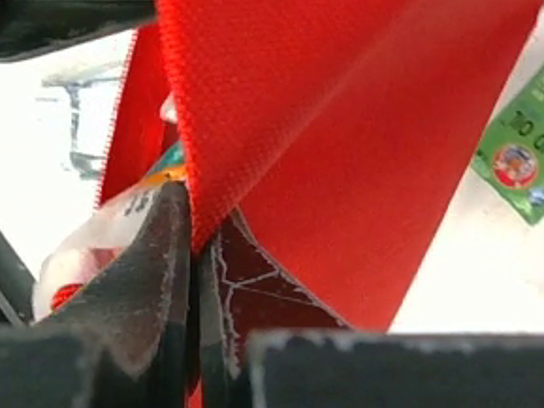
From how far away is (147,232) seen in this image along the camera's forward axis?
113mm

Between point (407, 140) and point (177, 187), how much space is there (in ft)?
0.219

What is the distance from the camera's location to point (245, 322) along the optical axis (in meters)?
0.081

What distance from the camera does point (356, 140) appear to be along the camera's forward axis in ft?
0.538

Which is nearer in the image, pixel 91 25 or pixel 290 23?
pixel 290 23

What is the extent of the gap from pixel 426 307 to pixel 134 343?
9.41 inches

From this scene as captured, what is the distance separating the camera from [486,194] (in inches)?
11.09

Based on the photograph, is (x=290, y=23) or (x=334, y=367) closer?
(x=334, y=367)

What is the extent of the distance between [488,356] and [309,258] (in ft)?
0.412

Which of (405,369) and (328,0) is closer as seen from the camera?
(405,369)

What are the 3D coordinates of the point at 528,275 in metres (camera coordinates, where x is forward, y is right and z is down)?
(0.279, 0.092, 0.025)

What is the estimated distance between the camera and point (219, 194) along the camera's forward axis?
0.112 metres

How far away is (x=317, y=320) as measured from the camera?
0.084 m

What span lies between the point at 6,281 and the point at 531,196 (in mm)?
298

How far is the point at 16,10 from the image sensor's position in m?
0.154

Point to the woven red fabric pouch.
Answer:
(396,17)

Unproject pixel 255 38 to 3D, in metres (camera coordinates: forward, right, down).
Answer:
(0.116, -0.003, -0.026)

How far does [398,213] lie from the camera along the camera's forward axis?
188 millimetres
